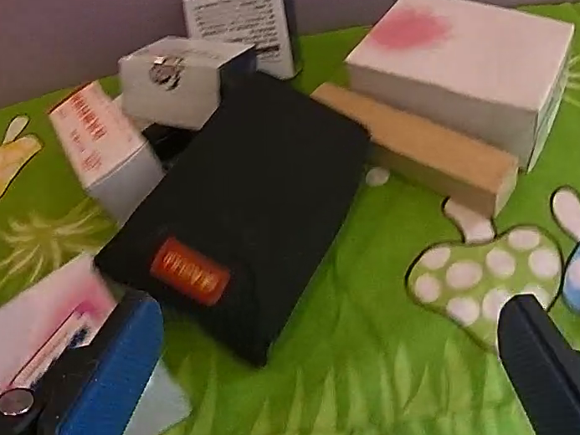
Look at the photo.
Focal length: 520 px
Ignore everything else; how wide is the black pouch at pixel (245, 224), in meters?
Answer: 0.065 m or so.
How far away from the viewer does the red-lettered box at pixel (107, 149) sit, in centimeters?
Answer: The depth is 19.6 cm.
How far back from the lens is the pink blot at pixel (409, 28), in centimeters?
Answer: That's 22.9 cm.
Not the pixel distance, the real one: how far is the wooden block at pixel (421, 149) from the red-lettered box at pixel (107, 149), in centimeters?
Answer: 12.6 cm
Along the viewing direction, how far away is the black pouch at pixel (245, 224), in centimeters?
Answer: About 16.5 cm from the camera.
